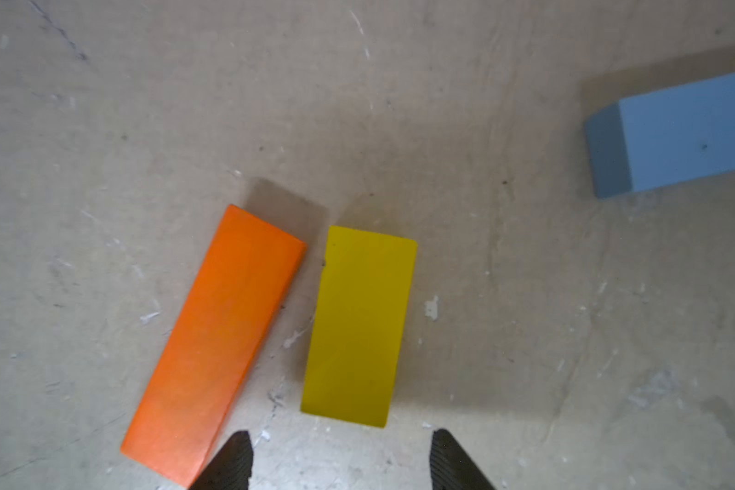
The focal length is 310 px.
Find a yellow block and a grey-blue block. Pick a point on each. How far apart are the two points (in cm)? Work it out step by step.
Yellow block: pixel (359, 327), depth ~ 10.4 cm
Grey-blue block: pixel (692, 135), depth ~ 10.0 cm
Gap across the image ~ 12.2 cm
Depth gap = 10.4 - 10.0 = 0.4 cm
Distance = sqrt(gap across the image**2 + depth gap**2) = sqrt(12.2**2 + 0.4**2) = 12.2 cm
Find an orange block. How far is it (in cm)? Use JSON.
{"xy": [213, 341], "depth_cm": 10.6}
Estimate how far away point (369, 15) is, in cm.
11.5
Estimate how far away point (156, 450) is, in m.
0.11
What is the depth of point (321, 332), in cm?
10.5
